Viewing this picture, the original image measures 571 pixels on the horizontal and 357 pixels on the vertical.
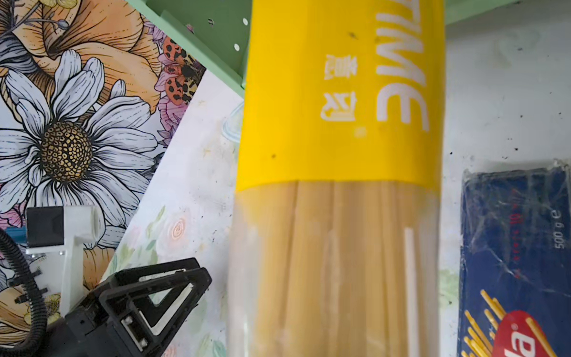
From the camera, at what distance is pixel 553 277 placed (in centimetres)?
16.3

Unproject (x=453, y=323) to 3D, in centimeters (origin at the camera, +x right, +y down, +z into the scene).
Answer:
(12.7, 10.2, 22.2)

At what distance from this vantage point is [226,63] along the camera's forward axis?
305 mm

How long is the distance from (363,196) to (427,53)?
0.040 meters

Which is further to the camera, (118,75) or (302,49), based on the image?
(118,75)

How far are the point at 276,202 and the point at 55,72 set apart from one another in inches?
27.84

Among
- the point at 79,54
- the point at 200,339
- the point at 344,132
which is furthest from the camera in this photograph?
the point at 79,54

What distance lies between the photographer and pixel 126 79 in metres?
0.700

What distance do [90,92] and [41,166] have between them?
0.150 meters

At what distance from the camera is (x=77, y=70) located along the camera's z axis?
653 mm

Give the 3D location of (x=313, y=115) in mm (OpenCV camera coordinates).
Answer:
(7, -14, 78)

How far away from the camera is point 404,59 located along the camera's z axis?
7.9 cm

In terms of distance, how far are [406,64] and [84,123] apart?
71.7cm

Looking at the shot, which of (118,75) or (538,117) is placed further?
(118,75)

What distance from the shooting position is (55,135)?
2.121 ft

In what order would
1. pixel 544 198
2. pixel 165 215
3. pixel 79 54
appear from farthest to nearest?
pixel 79 54 → pixel 165 215 → pixel 544 198

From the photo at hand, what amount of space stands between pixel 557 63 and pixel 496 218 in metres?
0.152

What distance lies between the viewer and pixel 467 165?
264 millimetres

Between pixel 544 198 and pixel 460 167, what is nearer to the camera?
pixel 544 198

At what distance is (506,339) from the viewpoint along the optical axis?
0.166m

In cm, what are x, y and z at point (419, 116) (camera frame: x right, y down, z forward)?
(3.3, -1.4, 7.5)

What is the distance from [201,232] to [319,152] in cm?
44.7

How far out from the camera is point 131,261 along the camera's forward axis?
0.606 metres
